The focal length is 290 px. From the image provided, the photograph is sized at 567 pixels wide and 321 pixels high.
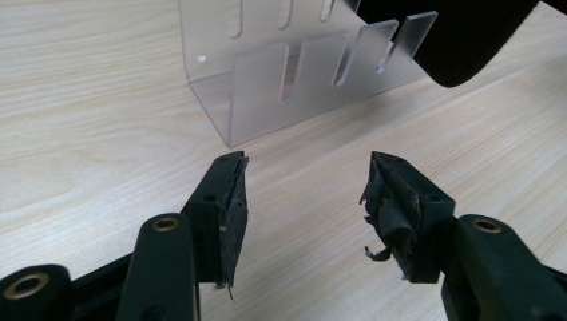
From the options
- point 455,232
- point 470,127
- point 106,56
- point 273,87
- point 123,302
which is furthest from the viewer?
point 470,127

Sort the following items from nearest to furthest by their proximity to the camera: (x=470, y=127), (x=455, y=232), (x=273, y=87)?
1. (x=455, y=232)
2. (x=273, y=87)
3. (x=470, y=127)

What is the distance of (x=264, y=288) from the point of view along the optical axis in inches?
5.30

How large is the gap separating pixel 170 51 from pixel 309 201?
154mm

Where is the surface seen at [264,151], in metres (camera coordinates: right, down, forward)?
(-0.012, -0.006, 0.179)

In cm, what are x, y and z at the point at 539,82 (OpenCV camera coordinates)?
(26.0, -8.0, 29.3)

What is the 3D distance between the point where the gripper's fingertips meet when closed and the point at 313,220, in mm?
52

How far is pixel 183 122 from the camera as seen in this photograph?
0.181 m

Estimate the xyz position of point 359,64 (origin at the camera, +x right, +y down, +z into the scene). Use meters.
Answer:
(0.047, -0.059, 0.180)

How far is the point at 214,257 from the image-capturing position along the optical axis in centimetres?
7.5

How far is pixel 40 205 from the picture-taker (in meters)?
0.138

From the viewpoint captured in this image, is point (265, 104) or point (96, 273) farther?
point (265, 104)

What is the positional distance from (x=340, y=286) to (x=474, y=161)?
14.4cm

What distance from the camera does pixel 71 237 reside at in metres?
0.132

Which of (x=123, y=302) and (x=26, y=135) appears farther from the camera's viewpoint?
(x=26, y=135)

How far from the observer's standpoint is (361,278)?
0.477 feet

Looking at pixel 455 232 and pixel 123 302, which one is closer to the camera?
pixel 123 302

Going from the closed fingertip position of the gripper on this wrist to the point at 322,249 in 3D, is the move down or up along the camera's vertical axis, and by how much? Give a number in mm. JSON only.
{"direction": "down", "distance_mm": 39}

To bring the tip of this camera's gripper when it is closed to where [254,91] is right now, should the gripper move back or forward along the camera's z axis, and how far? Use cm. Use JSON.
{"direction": "forward", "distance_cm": 3.2}

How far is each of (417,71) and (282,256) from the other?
18.7 centimetres

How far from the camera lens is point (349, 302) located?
13.8 cm

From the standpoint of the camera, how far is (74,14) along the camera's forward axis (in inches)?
8.73

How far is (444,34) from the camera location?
0.594ft

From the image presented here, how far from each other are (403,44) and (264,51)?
0.110 m

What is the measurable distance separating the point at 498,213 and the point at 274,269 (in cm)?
15.1

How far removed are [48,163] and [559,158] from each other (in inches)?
13.84

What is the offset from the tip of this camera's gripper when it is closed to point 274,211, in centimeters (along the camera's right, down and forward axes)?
(-1.4, 2.0, 4.4)
